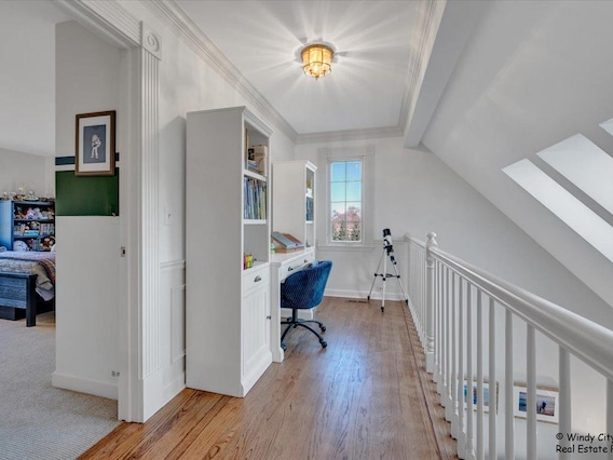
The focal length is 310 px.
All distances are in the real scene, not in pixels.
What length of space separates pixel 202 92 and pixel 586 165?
110 inches

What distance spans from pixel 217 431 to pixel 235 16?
2.48 meters

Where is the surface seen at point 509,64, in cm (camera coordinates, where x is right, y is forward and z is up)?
(114, 177, 93)

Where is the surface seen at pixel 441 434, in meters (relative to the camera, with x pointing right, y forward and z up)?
(0.71, 1.64, -1.07)

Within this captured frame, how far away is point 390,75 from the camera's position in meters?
2.82

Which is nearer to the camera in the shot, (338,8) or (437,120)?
(338,8)

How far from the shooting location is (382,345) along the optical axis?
287 cm

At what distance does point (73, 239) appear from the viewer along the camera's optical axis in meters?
2.04

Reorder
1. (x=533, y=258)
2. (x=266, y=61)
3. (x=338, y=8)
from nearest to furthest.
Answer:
(x=338, y=8)
(x=266, y=61)
(x=533, y=258)

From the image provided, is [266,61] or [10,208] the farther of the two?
[10,208]

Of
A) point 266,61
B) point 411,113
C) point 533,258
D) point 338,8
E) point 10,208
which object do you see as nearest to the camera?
point 338,8

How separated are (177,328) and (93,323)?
51cm

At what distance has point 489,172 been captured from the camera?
3.15 m

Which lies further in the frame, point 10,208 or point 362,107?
point 10,208

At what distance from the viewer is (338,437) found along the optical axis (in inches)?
65.1

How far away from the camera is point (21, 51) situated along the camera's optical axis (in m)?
2.45

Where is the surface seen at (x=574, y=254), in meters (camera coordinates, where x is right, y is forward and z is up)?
(2.54, 2.99, -0.23)

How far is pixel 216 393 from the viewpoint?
2070mm

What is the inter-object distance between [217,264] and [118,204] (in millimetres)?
696

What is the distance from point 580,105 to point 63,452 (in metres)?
3.05

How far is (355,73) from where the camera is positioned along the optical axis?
2.81 meters

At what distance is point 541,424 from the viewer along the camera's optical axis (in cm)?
280

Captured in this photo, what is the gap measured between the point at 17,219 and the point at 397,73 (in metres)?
6.61
